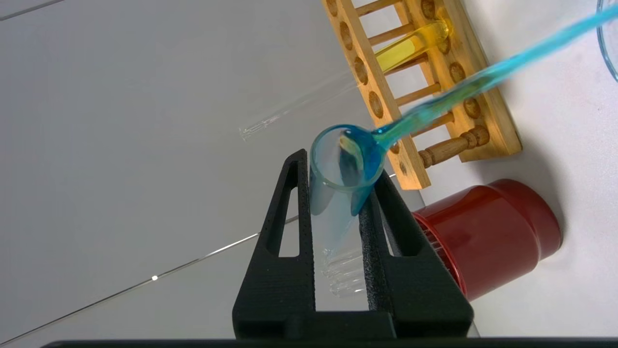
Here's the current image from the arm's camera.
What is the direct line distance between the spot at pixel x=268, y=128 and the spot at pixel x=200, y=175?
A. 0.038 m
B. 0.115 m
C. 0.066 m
B
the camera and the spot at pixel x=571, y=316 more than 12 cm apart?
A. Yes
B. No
A
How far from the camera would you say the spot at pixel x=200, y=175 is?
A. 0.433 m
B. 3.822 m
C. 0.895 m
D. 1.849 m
A
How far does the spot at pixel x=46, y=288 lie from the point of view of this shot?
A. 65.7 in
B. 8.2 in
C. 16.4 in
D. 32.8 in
C
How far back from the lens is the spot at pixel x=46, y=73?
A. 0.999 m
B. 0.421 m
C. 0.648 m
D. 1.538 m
B
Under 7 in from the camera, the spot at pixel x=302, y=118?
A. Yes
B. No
B
